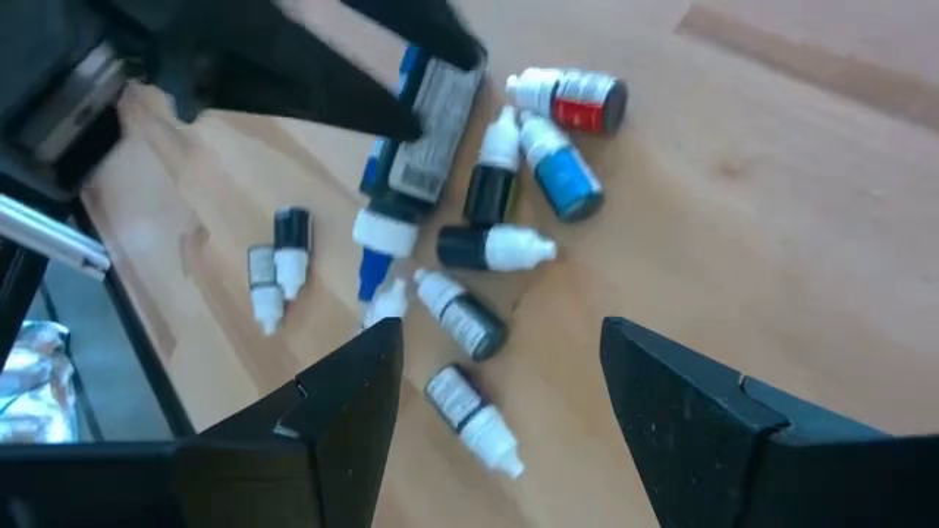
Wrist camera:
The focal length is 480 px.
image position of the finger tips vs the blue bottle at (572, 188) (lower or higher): lower
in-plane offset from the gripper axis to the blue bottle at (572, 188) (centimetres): 2.7 to the right, 2.1 up
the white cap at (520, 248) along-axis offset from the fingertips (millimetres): 76
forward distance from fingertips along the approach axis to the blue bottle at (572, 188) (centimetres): 7.4
